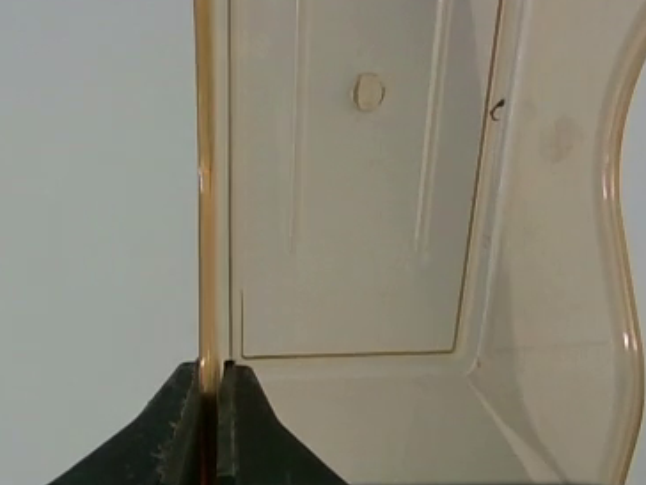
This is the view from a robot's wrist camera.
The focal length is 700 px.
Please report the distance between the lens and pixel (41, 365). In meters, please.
roughly 0.590 meters
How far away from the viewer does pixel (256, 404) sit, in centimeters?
roughly 11.0 centimeters
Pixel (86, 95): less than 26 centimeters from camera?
no
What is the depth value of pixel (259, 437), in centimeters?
roughly 9.5 centimeters
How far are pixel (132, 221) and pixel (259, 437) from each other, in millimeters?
roughly 571 millimeters
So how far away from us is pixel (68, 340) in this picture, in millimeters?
roughly 600 millimeters
